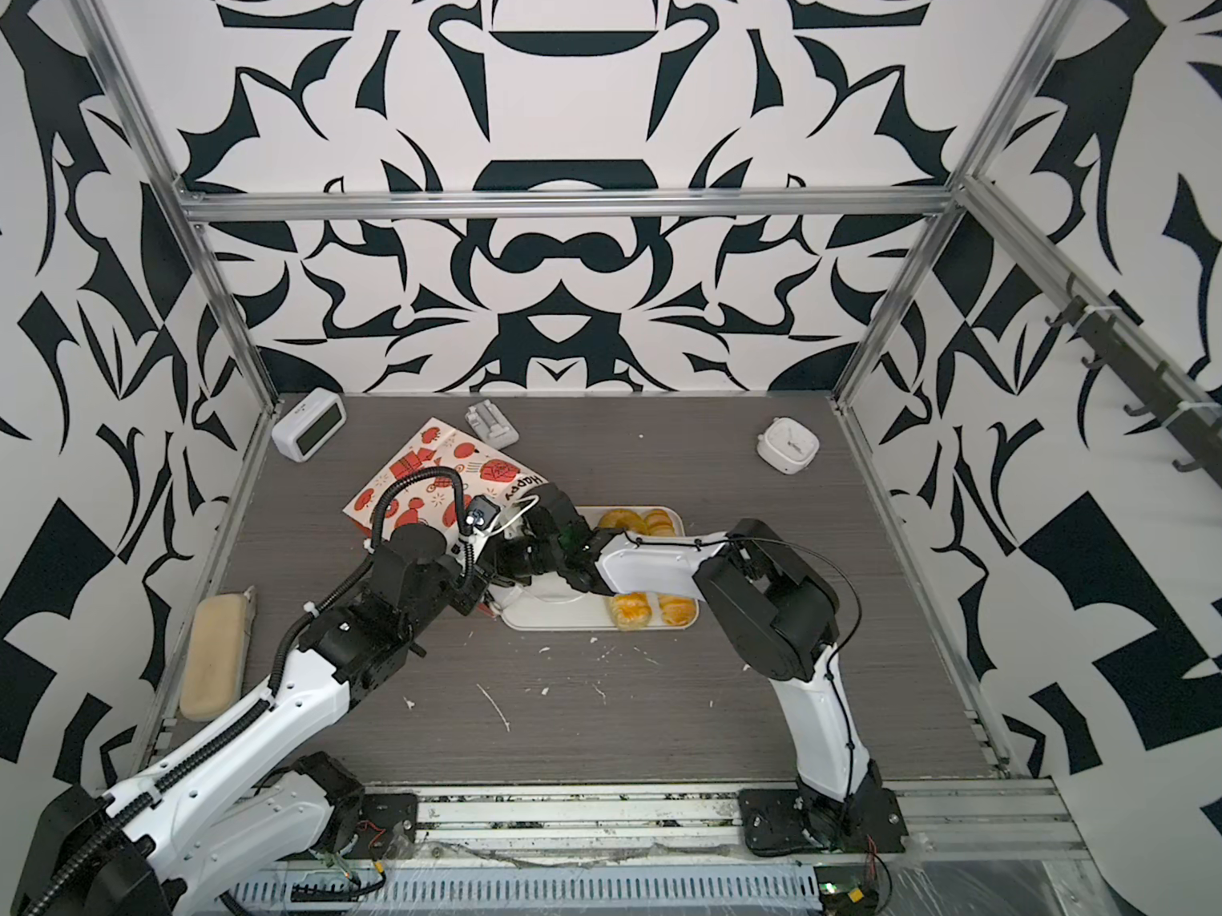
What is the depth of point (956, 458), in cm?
95.4
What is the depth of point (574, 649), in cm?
89.9
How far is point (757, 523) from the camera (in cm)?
59.2
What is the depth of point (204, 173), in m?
0.92
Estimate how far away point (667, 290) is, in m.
1.10
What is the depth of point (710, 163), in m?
0.92
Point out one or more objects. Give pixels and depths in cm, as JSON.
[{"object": "aluminium base rail", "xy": [675, 825], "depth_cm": 76.3}, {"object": "white digital clock", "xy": [304, 432], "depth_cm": 107.9}, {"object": "white round timer", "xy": [791, 446], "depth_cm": 110.9}, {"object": "beige foam pad", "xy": [215, 659], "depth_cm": 84.6}, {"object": "small grey white device", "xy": [485, 418], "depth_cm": 116.9}]
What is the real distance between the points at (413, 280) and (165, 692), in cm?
76.5
